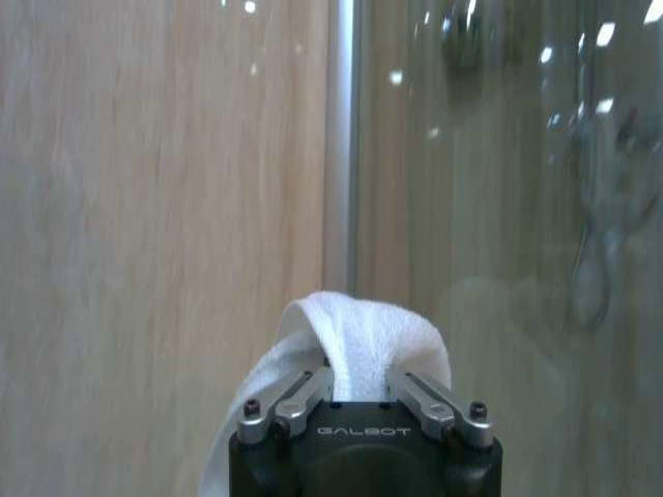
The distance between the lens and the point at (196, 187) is 304 mm.
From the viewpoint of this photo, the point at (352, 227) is 448 mm away.
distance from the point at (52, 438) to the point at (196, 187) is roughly 169 mm
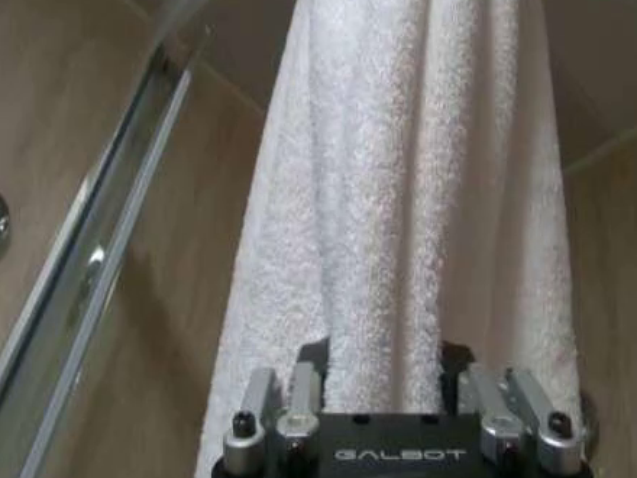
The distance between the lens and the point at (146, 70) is 604 mm.
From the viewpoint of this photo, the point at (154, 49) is 602 mm away.
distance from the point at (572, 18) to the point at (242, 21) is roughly 644 mm
